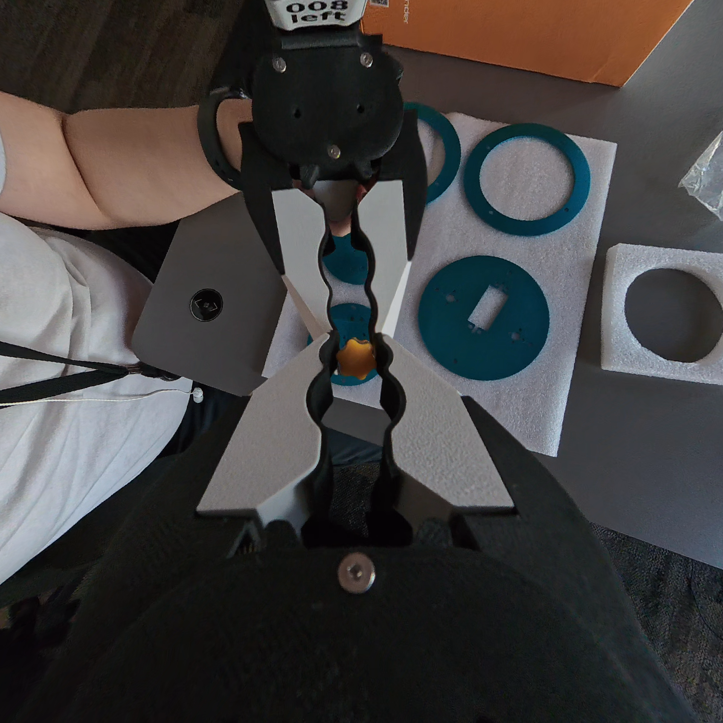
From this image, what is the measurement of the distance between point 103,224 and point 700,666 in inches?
64.20

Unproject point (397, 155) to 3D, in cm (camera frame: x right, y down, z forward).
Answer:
(1.9, -10.6, 15.6)

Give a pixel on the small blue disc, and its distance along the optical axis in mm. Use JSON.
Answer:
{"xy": [352, 324], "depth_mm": 291}

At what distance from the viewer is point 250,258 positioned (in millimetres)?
315

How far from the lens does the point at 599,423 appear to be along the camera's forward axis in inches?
10.75

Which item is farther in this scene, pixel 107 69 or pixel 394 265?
pixel 107 69

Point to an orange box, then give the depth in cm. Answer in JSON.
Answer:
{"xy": [528, 35], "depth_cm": 29.0}

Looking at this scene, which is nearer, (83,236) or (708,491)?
(708,491)

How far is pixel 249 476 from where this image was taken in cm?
7.0

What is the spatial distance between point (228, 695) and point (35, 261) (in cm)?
38.2

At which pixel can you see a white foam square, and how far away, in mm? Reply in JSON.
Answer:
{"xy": [626, 313], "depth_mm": 284}

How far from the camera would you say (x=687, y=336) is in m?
0.277

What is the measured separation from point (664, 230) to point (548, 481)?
36.4 cm

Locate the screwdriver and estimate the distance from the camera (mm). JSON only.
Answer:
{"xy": [356, 359], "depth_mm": 125}

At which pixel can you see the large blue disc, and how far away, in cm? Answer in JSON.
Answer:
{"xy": [483, 317], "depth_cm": 28.9}

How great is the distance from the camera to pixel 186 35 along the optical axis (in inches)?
48.70

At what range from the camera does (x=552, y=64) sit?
306 millimetres

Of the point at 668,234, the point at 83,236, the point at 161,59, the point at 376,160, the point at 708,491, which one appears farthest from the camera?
the point at 161,59

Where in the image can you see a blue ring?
[526, 180]

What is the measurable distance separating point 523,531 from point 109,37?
6.992 ft

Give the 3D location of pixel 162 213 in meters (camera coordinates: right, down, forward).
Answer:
(-0.204, -0.151, 0.311)

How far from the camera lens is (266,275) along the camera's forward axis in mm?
312

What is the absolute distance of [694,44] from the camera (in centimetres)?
31.0
